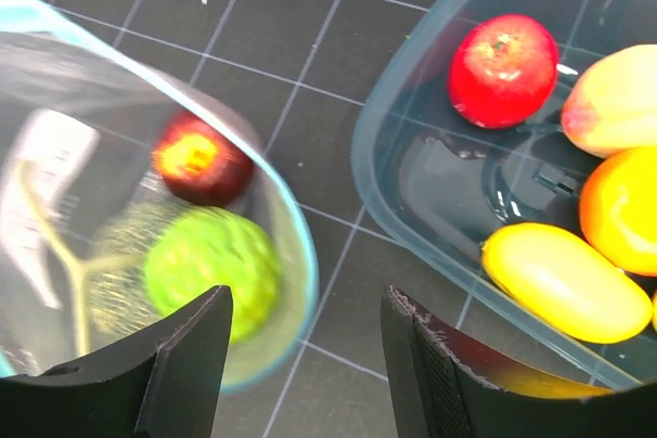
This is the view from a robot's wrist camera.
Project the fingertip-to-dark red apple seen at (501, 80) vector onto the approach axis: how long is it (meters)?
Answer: 0.206 m
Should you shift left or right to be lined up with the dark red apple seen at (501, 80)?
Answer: Right
